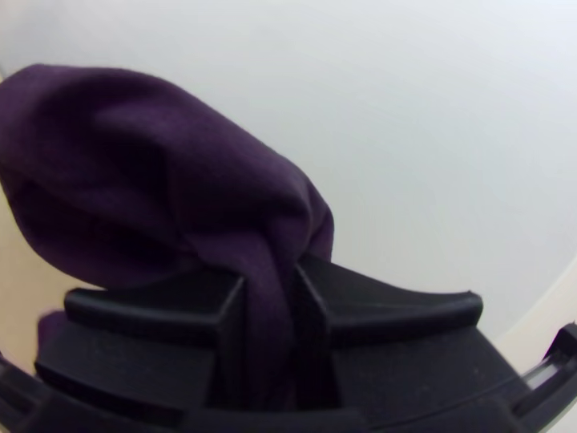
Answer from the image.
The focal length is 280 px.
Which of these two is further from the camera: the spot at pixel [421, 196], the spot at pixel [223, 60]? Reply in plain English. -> Comparing how far the spot at pixel [421, 196] and the spot at pixel [223, 60] are from the camera, the farther is the spot at pixel [421, 196].
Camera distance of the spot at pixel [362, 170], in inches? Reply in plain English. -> Along the camera's viewing axis, the spot at pixel [362, 170] is 14.6 inches out.
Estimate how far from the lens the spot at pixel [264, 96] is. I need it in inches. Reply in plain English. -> The distance from the camera to the spot at pixel [264, 96] is 13.0 inches.
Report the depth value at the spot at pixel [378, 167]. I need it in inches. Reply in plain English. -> From the lens, the spot at pixel [378, 167] is about 14.5 inches away.
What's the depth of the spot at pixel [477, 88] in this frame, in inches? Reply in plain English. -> The depth at the spot at pixel [477, 88] is 12.2 inches.
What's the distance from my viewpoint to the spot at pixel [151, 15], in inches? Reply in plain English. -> The distance between the lens and the spot at pixel [151, 15] is 10.8 inches.
